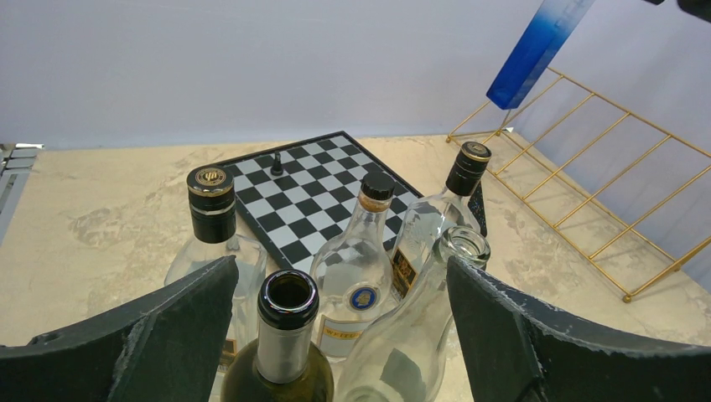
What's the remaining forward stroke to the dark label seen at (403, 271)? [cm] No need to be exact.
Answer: Something like 14cm.
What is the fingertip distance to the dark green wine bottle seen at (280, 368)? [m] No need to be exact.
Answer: Around 0.08m, I'd say.
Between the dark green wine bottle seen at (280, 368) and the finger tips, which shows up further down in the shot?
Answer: The dark green wine bottle seen at (280, 368) is further down in the shot.
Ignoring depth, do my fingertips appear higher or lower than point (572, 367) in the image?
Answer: In the image, the fingertips appear higher than point (572, 367).
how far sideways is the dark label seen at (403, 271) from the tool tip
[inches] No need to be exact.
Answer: It comes to 2in to the right.
